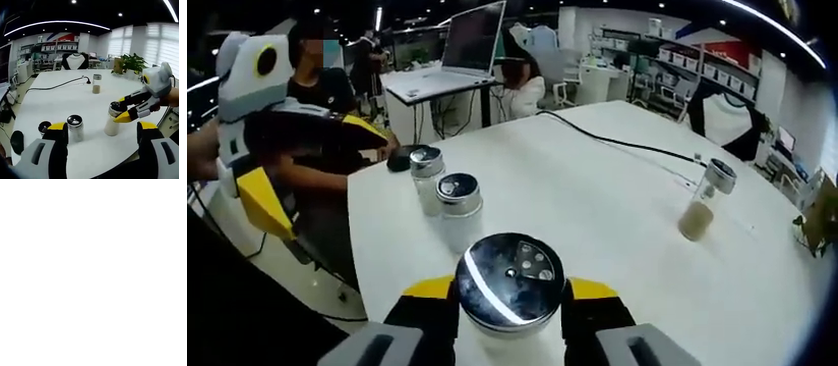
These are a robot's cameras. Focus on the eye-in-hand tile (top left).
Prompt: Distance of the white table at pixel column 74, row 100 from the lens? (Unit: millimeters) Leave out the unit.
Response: 436

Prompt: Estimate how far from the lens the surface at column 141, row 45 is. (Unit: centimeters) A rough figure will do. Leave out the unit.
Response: 200

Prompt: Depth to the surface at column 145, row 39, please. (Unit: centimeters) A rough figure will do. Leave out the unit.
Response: 175

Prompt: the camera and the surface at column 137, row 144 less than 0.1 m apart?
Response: No

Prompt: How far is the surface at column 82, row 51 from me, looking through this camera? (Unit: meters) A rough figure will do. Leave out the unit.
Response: 4.65

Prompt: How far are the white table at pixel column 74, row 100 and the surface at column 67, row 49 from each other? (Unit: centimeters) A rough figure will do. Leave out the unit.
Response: 478

